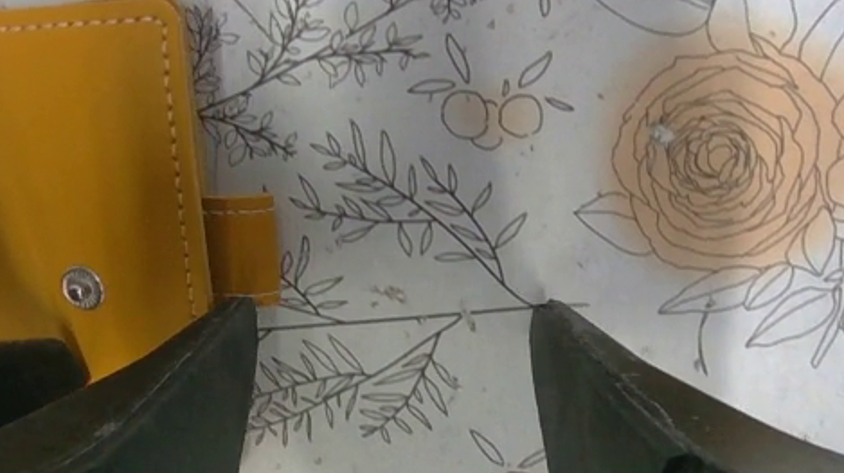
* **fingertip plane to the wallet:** 0.01 metres
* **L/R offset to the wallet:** 0.07 metres to the left
